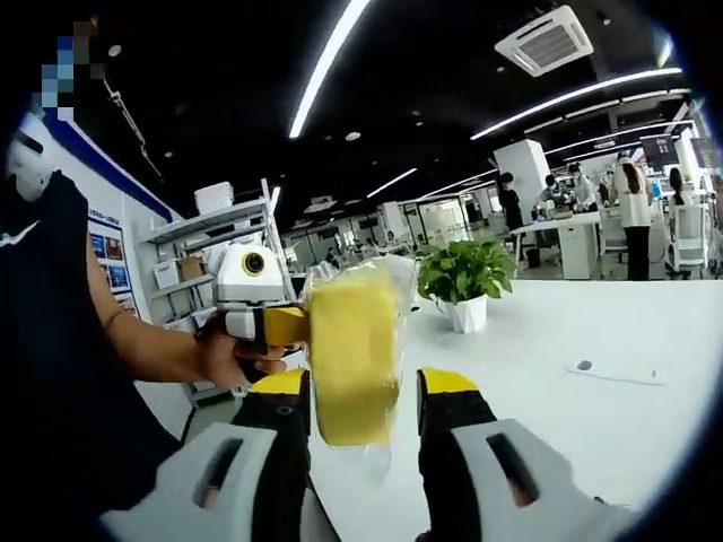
[request] Need depth of the point at (289, 119) from the camera. Report lengths in centimeters. Leave out the unit.
[reply] 243
[request] Need depth of the point at (427, 215) from the camera. Report lengths in centimeters. Leave out the unit.
[reply] 557
[request] Need depth of the point at (315, 223) from the camera. Report lengths in centimeters. Leave out the unit.
[reply] 569
[request] Need depth of the point at (447, 357) from the camera. Report lengths in centimeters. Leave out the unit.
[reply] 66
